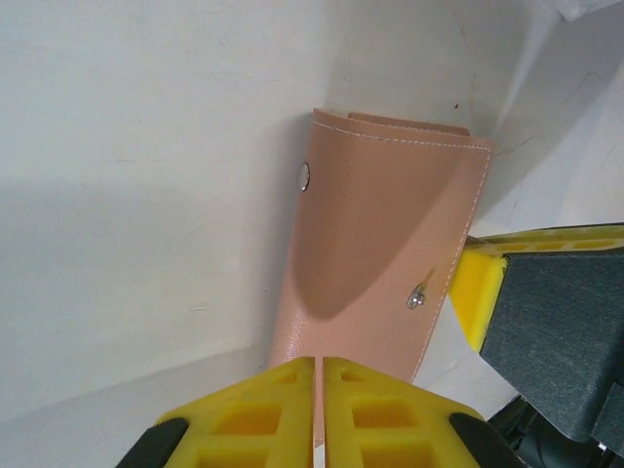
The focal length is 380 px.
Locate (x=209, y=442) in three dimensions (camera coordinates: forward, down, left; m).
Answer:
(0.058, 0.032, 0.016)

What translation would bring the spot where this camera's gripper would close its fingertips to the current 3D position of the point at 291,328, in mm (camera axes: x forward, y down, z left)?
(8, -10, 7)

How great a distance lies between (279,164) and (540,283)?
83 millimetres

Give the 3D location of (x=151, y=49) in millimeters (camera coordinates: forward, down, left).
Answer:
(69, -34, 29)

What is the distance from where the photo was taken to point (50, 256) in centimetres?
7.1

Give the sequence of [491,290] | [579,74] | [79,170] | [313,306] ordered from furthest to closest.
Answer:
[579,74] → [491,290] → [313,306] → [79,170]

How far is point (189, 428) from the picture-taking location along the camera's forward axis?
0.200 ft

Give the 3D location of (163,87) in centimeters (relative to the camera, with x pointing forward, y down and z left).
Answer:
(7.3, -2.8, 2.9)

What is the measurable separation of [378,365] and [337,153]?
3.09 inches

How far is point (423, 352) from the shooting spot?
0.145 metres

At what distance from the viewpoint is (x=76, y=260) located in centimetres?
7.4

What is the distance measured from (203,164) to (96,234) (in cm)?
2.6

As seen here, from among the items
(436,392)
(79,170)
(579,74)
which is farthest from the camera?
(436,392)

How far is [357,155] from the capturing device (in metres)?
0.084

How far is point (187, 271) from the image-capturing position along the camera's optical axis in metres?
0.091

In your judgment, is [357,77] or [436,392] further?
[436,392]

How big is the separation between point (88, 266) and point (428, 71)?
4.24 inches

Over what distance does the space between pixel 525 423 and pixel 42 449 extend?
42.2cm

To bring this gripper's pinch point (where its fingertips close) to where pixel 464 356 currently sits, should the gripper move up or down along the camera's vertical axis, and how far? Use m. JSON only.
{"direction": "down", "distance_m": 0.041}

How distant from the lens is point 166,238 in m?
0.084

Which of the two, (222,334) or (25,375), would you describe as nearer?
(25,375)

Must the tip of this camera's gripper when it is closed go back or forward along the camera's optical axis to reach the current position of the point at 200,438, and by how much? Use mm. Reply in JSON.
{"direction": "back", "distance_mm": 35}

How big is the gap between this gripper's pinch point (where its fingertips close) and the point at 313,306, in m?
0.017

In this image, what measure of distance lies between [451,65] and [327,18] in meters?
0.055

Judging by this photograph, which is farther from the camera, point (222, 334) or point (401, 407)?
point (222, 334)

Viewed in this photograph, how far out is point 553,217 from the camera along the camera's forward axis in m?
0.244

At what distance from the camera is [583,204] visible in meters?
0.276
